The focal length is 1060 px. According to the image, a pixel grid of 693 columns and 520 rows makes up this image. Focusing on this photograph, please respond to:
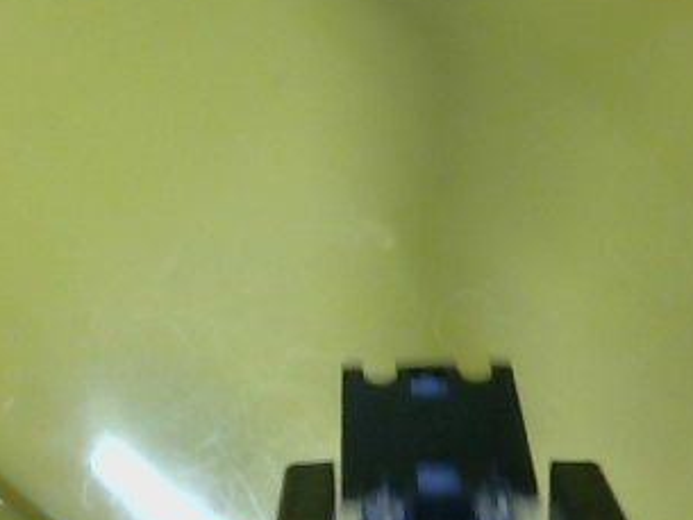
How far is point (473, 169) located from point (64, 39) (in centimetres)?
9.5

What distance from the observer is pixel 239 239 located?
240 millimetres

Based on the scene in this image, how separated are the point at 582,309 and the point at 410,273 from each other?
0.133ft

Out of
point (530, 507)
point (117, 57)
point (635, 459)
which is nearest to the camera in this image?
point (530, 507)

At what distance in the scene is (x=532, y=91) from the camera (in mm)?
230

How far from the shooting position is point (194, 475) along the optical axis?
25.5cm

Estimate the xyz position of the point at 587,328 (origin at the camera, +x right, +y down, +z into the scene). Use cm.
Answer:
(5.5, 1.5, 24.4)

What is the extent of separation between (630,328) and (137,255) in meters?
0.114

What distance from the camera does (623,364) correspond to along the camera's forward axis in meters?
0.247

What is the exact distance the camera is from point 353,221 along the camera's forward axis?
0.238 meters

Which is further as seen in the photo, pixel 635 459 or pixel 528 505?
pixel 635 459

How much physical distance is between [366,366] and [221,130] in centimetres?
6.4

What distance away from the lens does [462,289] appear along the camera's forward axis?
24.2cm

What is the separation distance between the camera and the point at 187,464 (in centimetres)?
25.4

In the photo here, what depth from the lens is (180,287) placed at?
24.3 cm

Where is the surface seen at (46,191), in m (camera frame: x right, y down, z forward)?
(-0.067, -0.015, 0.238)

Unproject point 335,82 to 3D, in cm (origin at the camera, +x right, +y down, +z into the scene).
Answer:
(-0.3, -3.9, 23.0)

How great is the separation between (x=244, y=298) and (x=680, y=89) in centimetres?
10.8

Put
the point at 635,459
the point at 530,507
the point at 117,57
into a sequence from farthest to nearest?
the point at 635,459 → the point at 117,57 → the point at 530,507

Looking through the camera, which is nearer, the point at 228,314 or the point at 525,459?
the point at 525,459

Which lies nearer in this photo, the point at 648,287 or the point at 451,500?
the point at 451,500

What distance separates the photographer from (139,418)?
252 millimetres
